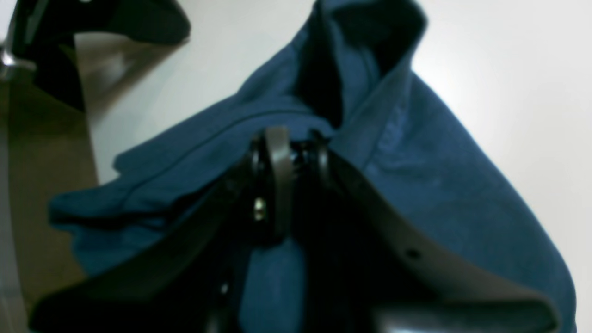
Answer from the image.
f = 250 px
[request] Guess how far the surface at column 431, row 51 is from the lens. Answer in a sentence.
[reply] Measured from the camera, the surface at column 431, row 51 is 15.7 cm away.
[request] Based on this photo, what's the distance between the surface at column 567, row 184 and the bunched t-shirt at column 416, row 152? Answer in a sentence.
[reply] distance from the surface at column 567, row 184 to the bunched t-shirt at column 416, row 152 is roughly 8.4 cm
[request] What is the direct line distance between the surface at column 509, row 147 and the surface at column 256, row 159? Answer in a sentence.
[reply] As the crow flies, the surface at column 509, row 147 to the surface at column 256, row 159 is 14.3 cm.
[request] Compute the depth of the bunched t-shirt at column 416, row 152 in camera coordinates. Answer in a sentence.
[reply] Looking through the camera, the bunched t-shirt at column 416, row 152 is about 13.5 cm away.
[request] How far off is the surface at column 107, row 59 from whoever took this picture? Answer in a sentence.
[reply] The surface at column 107, row 59 lies at roughly 18.0 cm from the camera.
[request] Estimate how far from the lens the surface at column 256, row 159 is. Answer in a sentence.
[reply] In this image, the depth of the surface at column 256, row 159 is roughly 9.5 cm.
[request] What is the true 3D distance from the surface at column 107, row 59 to the surface at column 144, row 85? Answer in a sentence.
[reply] The straight-line distance between the surface at column 107, row 59 and the surface at column 144, row 85 is 3.7 cm.
[request] What's the camera depth reading for the surface at column 509, row 147? Answer in a sentence.
[reply] From the viewpoint of this photo, the surface at column 509, row 147 is 14.1 cm away.
